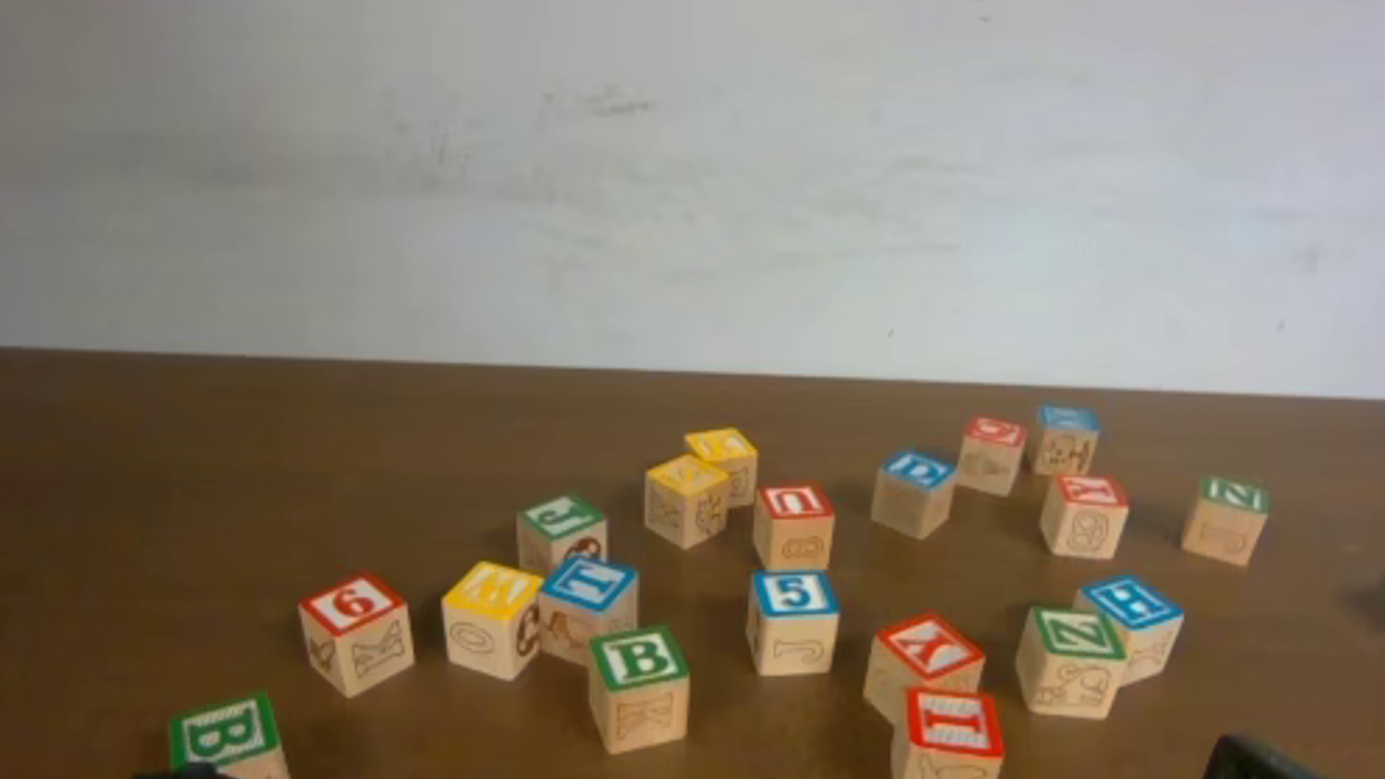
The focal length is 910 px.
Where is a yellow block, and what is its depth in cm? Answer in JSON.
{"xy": [498, 587], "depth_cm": 36.2}
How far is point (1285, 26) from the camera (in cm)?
52.6
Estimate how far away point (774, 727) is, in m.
0.344
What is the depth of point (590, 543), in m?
0.407
